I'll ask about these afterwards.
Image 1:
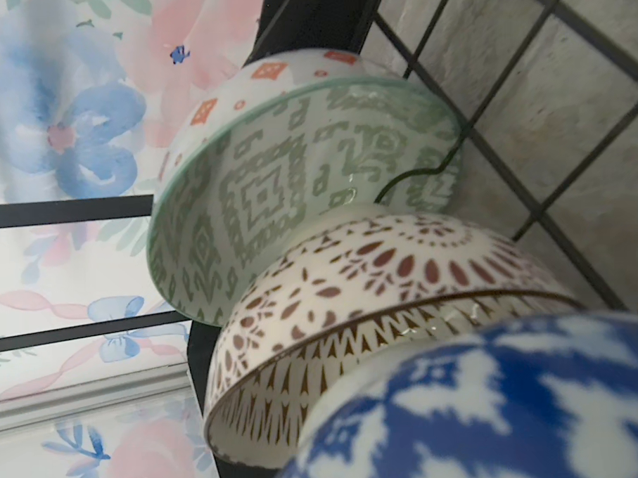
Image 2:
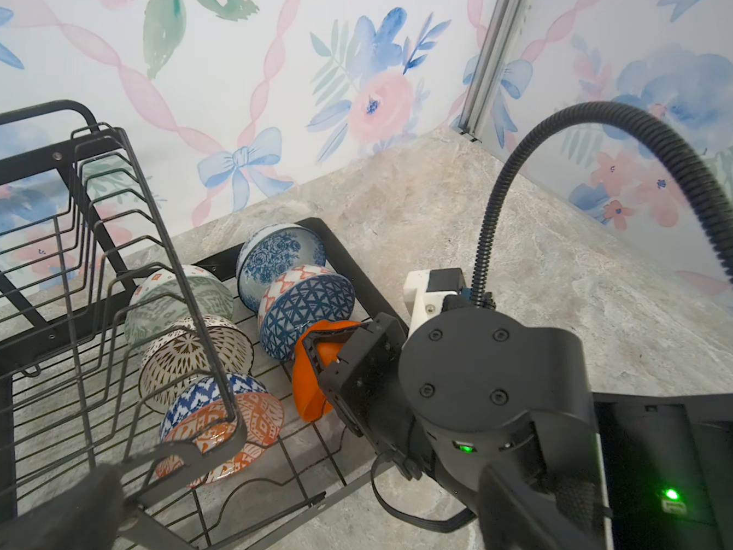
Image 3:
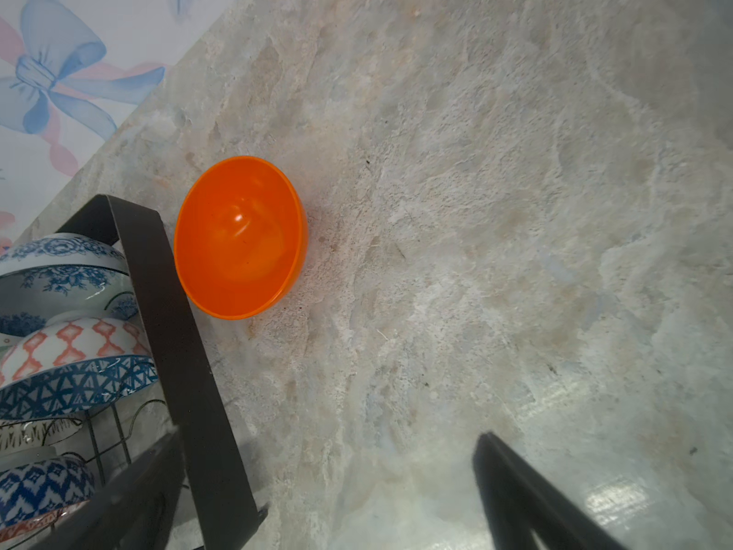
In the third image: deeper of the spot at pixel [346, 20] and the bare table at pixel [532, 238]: spot at pixel [346, 20]
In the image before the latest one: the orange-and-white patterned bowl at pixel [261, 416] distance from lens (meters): 0.329
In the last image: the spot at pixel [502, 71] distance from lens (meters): 0.235
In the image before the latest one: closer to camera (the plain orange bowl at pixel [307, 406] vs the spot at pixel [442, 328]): spot at pixel [442, 328]
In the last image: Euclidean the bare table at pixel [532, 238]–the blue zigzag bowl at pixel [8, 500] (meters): 0.429
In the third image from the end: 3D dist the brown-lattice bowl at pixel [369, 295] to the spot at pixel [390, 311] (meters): 0.006
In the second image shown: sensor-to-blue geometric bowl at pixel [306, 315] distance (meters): 0.378
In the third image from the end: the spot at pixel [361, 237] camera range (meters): 0.124
